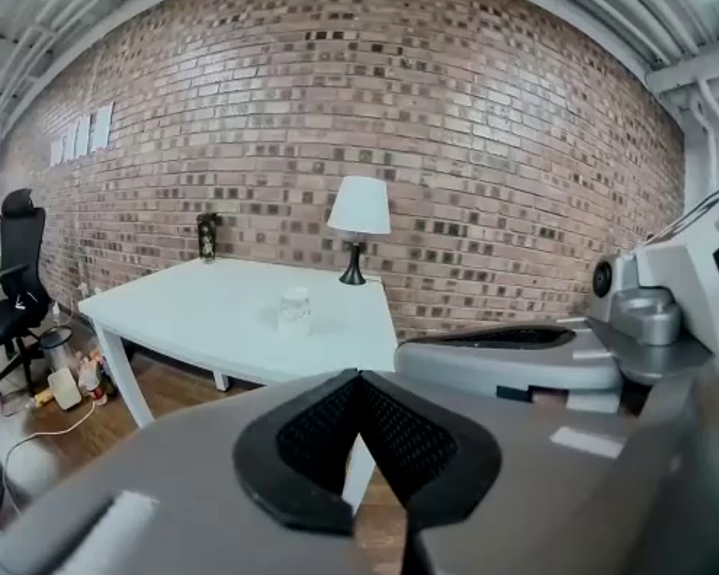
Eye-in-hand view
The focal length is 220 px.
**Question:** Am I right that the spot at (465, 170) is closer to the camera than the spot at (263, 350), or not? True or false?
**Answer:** false

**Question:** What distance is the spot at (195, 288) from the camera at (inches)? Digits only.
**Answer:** 22.2

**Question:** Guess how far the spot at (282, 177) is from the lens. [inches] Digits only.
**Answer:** 31.0

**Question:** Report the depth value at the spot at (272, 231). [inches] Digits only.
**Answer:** 33.8

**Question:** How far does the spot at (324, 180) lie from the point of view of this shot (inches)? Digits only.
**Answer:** 31.2

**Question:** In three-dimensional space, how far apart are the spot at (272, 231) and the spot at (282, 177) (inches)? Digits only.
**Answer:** 8.9

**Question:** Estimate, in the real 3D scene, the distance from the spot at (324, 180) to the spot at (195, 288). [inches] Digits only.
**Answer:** 23.6

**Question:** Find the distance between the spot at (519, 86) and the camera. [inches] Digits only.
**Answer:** 24.6

